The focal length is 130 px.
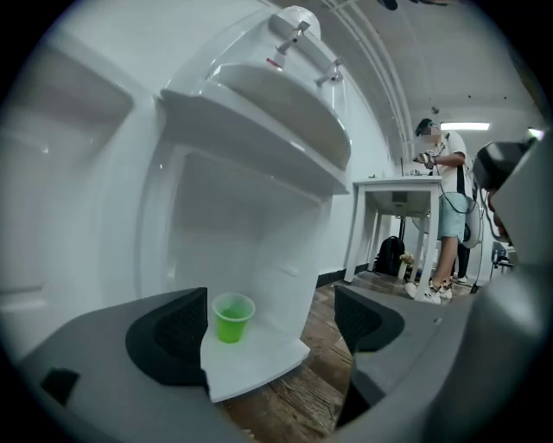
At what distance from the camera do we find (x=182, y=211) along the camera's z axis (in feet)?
0.76

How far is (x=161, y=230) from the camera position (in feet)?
0.32

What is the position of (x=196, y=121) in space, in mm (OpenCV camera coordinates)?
(-74, -93, 93)

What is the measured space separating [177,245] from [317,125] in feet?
1.03

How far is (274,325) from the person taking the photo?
0.28m

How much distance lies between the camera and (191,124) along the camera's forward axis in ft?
0.31

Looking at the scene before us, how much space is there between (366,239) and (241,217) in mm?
1379

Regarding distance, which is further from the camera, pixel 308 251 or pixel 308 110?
pixel 308 251

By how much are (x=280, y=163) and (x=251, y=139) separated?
0.05 m

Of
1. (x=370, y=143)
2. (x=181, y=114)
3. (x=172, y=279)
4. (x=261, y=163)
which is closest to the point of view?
(x=181, y=114)

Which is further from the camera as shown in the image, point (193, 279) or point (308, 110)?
point (193, 279)

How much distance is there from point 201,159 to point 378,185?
3.454 feet

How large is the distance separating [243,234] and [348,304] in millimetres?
278

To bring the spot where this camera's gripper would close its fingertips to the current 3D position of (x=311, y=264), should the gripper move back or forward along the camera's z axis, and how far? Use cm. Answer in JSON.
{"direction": "forward", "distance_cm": 13.1}

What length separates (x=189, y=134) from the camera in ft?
0.32

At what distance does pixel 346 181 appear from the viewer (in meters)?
0.21

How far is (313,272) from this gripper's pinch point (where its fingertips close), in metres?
0.16

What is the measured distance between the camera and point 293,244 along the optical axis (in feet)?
0.89

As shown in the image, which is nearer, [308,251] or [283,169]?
[283,169]

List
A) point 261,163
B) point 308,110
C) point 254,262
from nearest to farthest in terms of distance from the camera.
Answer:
point 308,110 → point 261,163 → point 254,262

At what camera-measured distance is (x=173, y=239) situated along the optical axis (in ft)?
0.73

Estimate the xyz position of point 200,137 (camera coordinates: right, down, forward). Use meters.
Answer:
(-0.075, -0.084, 0.106)

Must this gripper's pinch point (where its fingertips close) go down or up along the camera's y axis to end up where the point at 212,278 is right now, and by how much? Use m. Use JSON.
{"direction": "down", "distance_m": 0.083}

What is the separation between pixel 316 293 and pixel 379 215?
1325 mm

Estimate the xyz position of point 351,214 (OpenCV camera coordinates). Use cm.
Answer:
(55.8, -5.2, 89.6)

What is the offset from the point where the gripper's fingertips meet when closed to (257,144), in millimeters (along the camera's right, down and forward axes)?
(-29, -136, 18)

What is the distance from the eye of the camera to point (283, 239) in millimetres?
292
